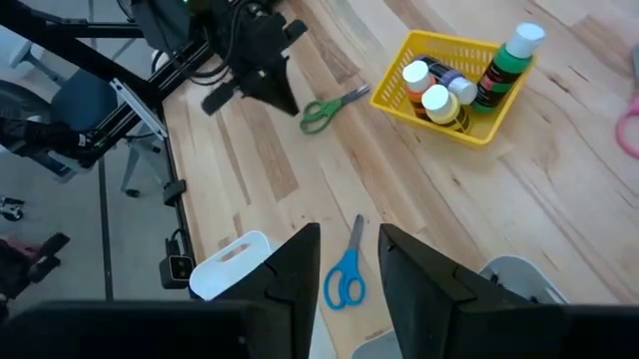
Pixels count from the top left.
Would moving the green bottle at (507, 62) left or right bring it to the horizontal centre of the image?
left
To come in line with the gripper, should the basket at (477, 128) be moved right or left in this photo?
left
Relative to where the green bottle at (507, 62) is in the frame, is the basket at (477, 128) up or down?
down
